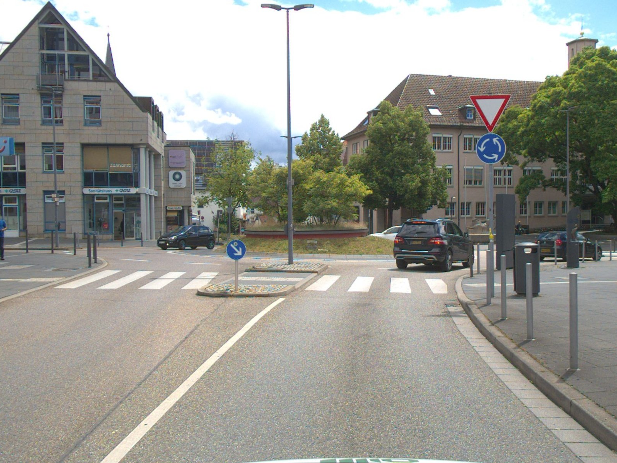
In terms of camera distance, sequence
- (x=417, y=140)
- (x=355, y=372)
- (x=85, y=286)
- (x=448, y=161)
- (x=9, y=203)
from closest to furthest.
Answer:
(x=355, y=372)
(x=85, y=286)
(x=9, y=203)
(x=417, y=140)
(x=448, y=161)

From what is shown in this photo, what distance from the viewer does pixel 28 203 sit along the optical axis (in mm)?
46607

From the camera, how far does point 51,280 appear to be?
16349 mm

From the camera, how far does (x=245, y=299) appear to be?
12.5 metres

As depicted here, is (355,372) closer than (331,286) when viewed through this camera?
Yes

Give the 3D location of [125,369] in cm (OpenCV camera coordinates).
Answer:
(-196, 141, 681)

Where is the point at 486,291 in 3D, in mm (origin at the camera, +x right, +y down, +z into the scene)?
(3935, 1271, 13601)

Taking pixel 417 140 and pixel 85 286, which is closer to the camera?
pixel 85 286

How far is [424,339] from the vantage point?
8.59 meters

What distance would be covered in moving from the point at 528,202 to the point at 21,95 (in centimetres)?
5239

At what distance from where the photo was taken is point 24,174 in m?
47.3

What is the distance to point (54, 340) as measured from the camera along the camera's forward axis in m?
8.79

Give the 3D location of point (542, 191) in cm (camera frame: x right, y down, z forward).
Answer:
(2706, -437, 7071)

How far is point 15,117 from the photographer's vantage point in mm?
50162

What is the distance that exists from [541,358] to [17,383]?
548 cm

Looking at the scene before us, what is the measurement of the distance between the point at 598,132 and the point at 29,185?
144 ft

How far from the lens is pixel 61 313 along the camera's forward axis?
11236 mm

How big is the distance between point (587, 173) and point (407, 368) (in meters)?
59.0

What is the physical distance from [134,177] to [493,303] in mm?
41131

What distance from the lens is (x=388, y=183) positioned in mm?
55585

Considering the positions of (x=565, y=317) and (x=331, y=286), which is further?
(x=331, y=286)

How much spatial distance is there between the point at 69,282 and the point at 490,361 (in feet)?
40.9

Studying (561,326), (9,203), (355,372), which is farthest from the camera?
(9,203)
